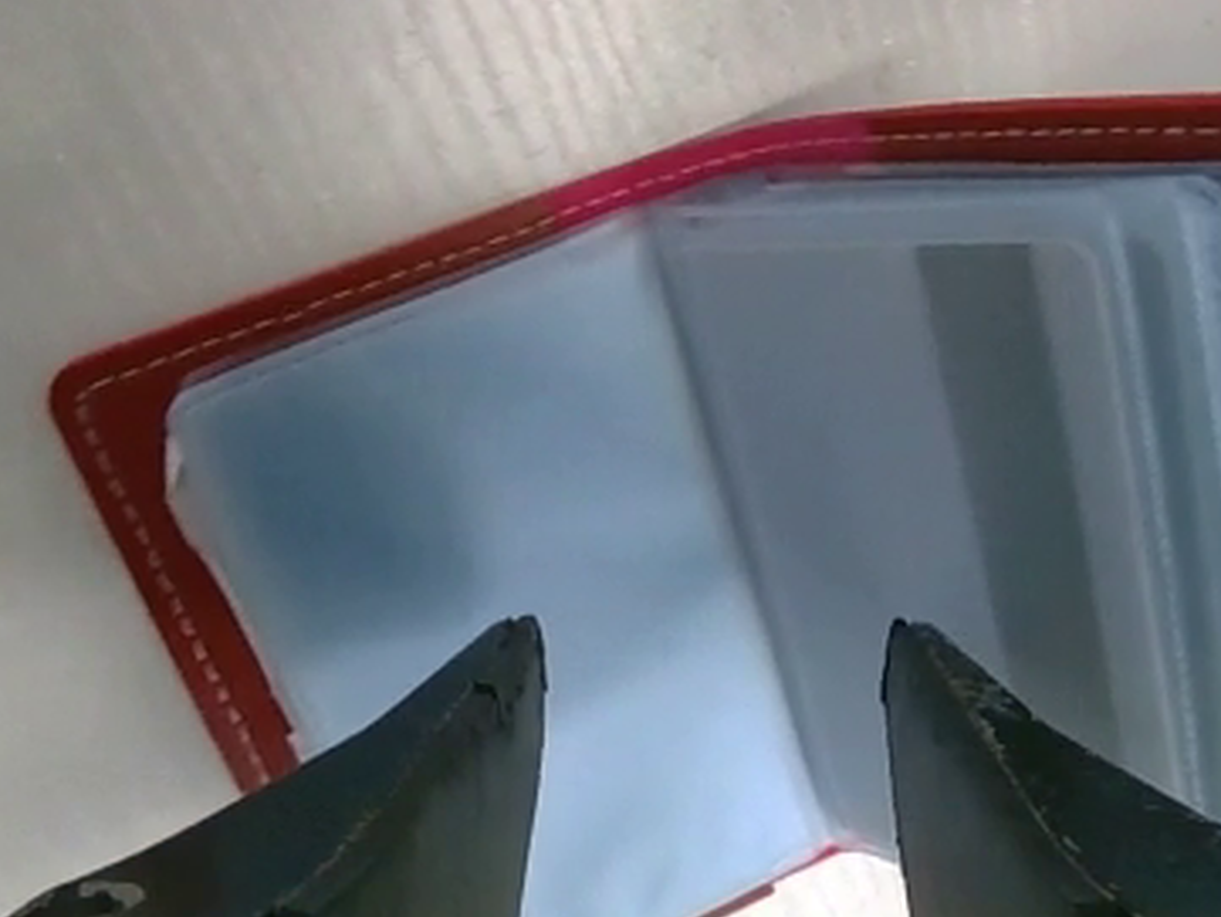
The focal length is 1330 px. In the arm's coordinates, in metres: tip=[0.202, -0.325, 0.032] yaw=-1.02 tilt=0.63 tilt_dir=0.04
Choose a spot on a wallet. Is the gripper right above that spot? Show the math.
Wallet: pixel (1043, 377)
Spot straight below the gripper: (667, 595)
Gap right in the picture: about 0.024 m
Gap up in the picture: about 0.036 m
Picture right, in the arm's axes = (cos(yaw), sin(yaw)) = (cos(-1.02), sin(-1.02)) = (0.523, -0.852)
Picture up, in the arm's axes = (-sin(yaw), cos(yaw)) = (0.852, 0.523)
Move = gap right * picture right + gap up * picture up = 0.024 * (0.523, -0.852) + 0.036 * (0.852, 0.523) = (0.043, -0.002) m
New position = tip + move = (0.202, -0.325) + (0.043, -0.002) = (0.245, -0.327) m
Length of the move = sqrt(0.043^2 + (-0.002)^2) = 0.043 m
Lined up (within 0.02 m)? 0.043 >= 0.02, so no
